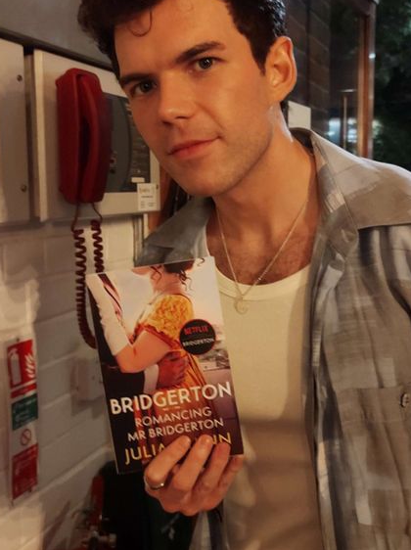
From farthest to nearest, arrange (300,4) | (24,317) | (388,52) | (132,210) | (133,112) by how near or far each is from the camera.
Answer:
(388,52), (300,4), (132,210), (24,317), (133,112)

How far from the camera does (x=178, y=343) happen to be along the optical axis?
3.31 feet

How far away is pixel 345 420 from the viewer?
3.66ft

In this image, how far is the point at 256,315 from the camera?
1210 millimetres

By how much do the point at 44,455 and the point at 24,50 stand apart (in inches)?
33.8

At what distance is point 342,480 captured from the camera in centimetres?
112

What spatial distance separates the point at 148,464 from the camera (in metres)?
1.03

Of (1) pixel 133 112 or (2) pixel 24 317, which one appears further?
(2) pixel 24 317

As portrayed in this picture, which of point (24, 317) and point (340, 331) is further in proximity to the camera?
point (24, 317)

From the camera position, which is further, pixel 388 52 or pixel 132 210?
pixel 388 52

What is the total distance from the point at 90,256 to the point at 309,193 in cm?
61

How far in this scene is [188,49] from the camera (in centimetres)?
112

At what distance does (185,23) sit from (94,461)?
43.3 inches

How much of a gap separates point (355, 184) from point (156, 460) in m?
0.55

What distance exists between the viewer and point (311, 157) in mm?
1316

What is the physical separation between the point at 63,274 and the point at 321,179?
2.19 feet

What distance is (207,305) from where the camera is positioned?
3.30 feet

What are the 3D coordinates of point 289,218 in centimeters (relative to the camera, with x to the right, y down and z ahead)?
(15, -10, 127)

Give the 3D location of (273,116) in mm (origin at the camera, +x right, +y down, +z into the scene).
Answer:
(121, -280, 1227)

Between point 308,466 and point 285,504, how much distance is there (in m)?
0.09

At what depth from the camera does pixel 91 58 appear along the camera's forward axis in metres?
1.54

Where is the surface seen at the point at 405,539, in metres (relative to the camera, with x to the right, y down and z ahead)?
(0.33, 0.44, 1.14)

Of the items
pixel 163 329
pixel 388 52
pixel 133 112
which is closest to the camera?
pixel 163 329
